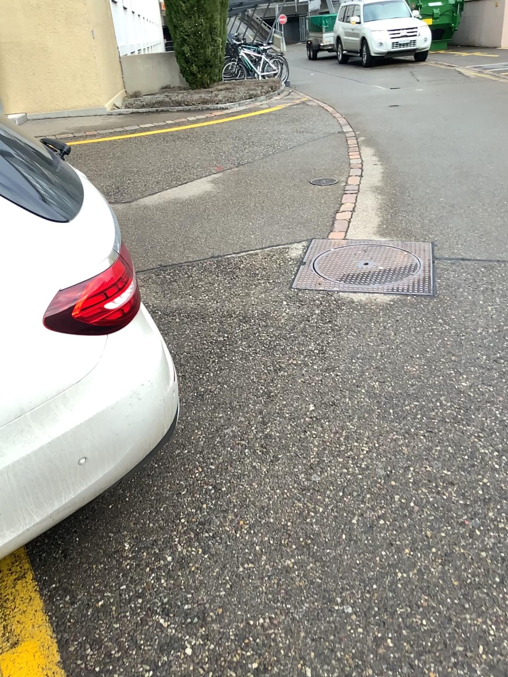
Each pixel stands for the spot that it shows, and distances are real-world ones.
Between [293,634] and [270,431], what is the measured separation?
33.2 inches

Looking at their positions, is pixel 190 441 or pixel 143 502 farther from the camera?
pixel 190 441

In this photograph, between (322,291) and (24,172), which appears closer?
(24,172)

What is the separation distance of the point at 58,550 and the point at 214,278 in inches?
81.2

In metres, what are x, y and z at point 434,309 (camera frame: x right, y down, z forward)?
(0.98, -0.12, 3.05)

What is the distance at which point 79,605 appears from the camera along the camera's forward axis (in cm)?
163

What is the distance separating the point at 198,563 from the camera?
1730mm

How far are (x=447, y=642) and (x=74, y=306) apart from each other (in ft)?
4.25

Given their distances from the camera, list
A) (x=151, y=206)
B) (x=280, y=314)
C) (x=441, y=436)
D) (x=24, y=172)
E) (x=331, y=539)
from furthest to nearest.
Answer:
(x=151, y=206) → (x=280, y=314) → (x=441, y=436) → (x=331, y=539) → (x=24, y=172)

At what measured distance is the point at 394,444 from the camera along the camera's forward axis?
2.15 m

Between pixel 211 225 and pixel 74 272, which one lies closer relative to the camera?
pixel 74 272

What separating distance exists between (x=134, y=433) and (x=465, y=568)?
1050 mm

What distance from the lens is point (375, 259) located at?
364 cm

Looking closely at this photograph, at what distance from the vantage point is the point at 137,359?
1511 mm

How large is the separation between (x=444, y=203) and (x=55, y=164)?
361 cm

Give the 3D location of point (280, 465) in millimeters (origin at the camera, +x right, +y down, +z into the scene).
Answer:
(102, 497, 2080)

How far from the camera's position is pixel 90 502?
1977 mm

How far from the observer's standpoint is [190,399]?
2.46 m

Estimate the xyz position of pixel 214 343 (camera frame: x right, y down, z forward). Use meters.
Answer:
(-0.19, 0.06, 2.84)

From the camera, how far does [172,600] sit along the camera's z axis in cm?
163

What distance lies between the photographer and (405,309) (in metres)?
3.08

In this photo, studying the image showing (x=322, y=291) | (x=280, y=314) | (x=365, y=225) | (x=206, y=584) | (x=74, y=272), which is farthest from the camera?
(x=365, y=225)

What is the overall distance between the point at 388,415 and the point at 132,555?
1.14m
